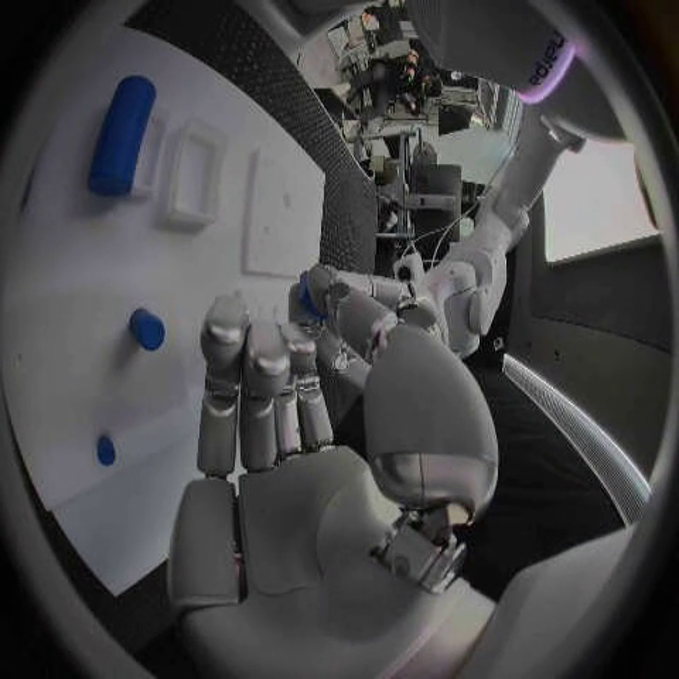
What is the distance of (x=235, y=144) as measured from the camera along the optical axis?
13.4cm

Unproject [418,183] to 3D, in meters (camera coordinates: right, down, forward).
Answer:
(0.584, -0.864, 1.094)

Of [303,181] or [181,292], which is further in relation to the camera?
[303,181]

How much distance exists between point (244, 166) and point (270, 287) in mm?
113

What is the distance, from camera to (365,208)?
51.2 cm

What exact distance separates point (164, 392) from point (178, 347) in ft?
0.10

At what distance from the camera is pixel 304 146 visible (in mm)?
231

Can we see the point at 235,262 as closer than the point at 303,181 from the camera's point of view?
Yes

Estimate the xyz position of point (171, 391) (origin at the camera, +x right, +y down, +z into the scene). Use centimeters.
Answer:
(-13.0, 3.4, 11.9)

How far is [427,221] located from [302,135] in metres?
1.21

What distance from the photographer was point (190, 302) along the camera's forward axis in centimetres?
13.1

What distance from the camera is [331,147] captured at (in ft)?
0.98

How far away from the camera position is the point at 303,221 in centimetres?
25.4

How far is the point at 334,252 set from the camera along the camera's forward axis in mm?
371

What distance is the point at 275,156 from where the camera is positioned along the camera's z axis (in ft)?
0.60

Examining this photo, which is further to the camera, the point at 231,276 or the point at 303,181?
the point at 303,181

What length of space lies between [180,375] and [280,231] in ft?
0.55
